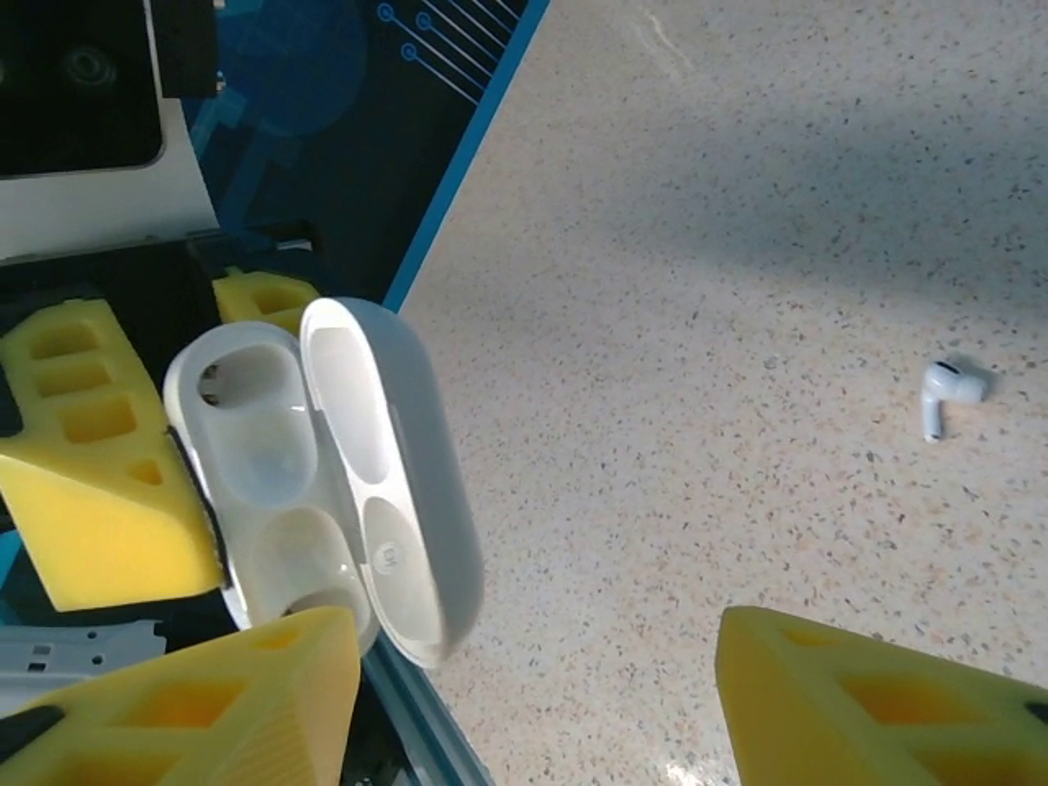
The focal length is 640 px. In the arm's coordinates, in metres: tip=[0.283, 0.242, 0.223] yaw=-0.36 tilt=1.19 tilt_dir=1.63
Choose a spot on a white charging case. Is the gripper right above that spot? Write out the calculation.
White charging case: pixel (321, 541)
Where the gripper would land: (981, 724)
Error right in the picture ≈ -0.023 m
Error up in the picture ≈ 0.015 m
Picture right, in the arm's axes = (cos(yaw), sin(yaw)) = (cos(-0.36), sin(-0.36)) = (0.936, -0.352)
Picture up, in the arm's axes = (-sin(yaw), cos(yaw)) = (0.352, 0.936)
Move = error right * picture right + error up * picture up = -0.023 * (0.936, -0.352) + 0.015 * (0.352, 0.936) = (-0.016, 0.022) m
Goal = tip + move = (0.283, 0.242) + (-0.016, 0.022) = (0.267, 0.264) m
Distance to move = sqrt((-0.016)^2 + 0.022^2) = 0.027 m
Lined up (within 0.02 m)? 0.027 >= 0.02, so no
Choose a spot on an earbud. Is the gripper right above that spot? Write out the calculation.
Earbud: pixel (944, 380)
Where the gripper would land: (981, 724)
Error right in the picture ≈ 0.031 m (measured in the arm's xy plane; from this camera angle, the point appears left of the landing spot)
Error up in the picture ≈ 0.119 m
Picture right, in the arm's axes = (cos(yaw), sin(yaw)) = (cos(-0.36), sin(-0.36)) = (0.936, -0.352)
Picture up, in the arm's axes = (-sin(yaw), cos(yaw)) = (0.352, 0.936)
Move = error right * picture right + error up * picture up = 0.031 * (0.936, -0.352) + 0.119 * (0.352, 0.936) = (0.071, 0.100) m
Goal = tip + move = (0.283, 0.242) + (0.071, 0.100) = (0.354, 0.342) m
Distance to move = sqrt(0.071^2 + 0.100^2) = 0.123 m
Lined up (within 0.02 m)? 0.123 >= 0.02, so no
